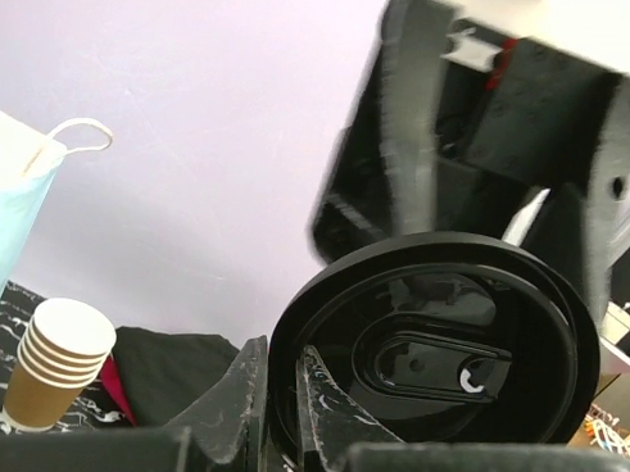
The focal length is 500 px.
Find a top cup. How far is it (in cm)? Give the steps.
Position in the image: (67, 325)
Endpoints: (35, 313), (113, 345)
Apparent span = √((113 − 35)² + (345 − 313)²) = 84 px
Real span ≈ 8.6 cm
Depth = focal length × real span ÷ apparent span = 500 × 8.6 ÷ 84 = 51.2 cm
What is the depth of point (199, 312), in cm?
86.4
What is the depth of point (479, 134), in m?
0.20
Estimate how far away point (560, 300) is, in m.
0.12
